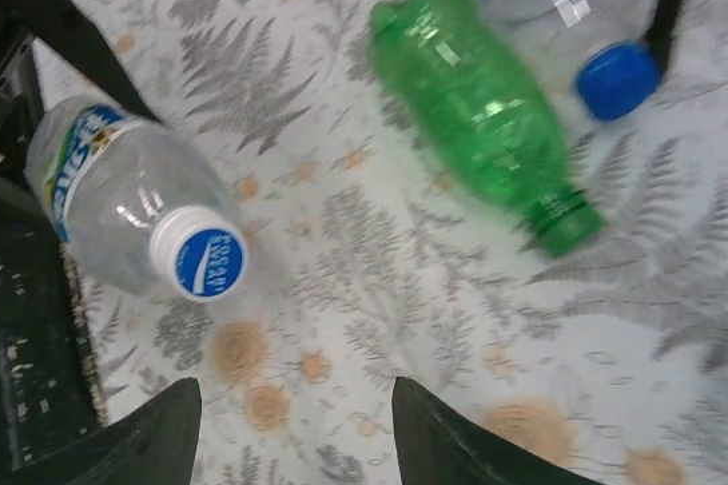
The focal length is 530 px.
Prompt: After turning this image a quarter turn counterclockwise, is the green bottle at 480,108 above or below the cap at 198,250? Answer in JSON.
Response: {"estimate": "above"}

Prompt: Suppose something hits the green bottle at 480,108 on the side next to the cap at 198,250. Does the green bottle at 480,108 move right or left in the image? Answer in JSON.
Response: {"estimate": "right"}

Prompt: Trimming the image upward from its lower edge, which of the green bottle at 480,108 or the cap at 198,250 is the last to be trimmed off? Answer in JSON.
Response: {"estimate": "the green bottle"}

